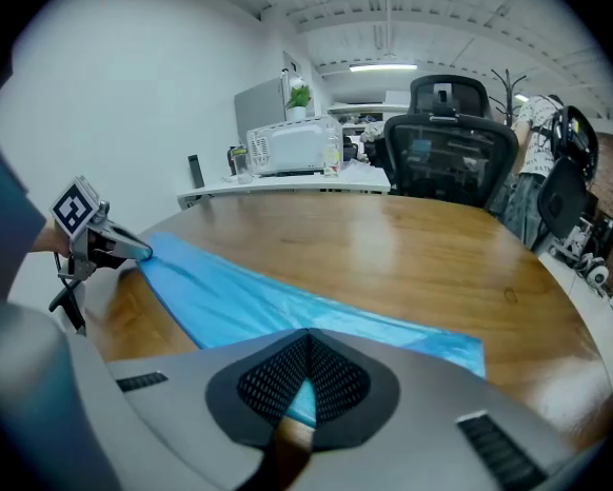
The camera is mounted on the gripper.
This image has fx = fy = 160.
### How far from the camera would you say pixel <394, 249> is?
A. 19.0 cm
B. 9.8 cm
A. 19.0 cm

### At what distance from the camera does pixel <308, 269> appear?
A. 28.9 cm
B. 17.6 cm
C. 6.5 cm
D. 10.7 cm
B. 17.6 cm

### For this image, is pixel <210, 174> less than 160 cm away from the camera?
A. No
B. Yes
B. Yes

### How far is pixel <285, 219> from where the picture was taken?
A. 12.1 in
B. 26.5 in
A. 12.1 in

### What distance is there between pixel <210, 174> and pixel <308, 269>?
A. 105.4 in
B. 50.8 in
B. 50.8 in

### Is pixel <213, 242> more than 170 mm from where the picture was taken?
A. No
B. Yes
B. Yes

